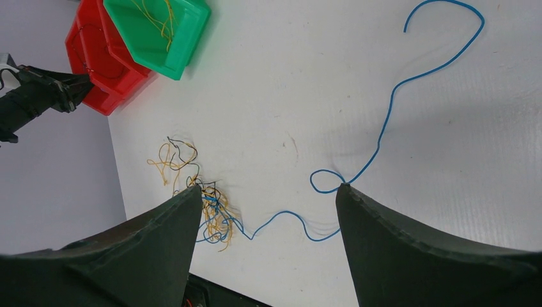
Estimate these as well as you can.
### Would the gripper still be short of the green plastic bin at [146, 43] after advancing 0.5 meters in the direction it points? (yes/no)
no

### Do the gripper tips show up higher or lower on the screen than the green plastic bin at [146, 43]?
lower

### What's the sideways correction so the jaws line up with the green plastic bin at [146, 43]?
0.195 meters to the left

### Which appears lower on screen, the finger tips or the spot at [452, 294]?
the spot at [452, 294]

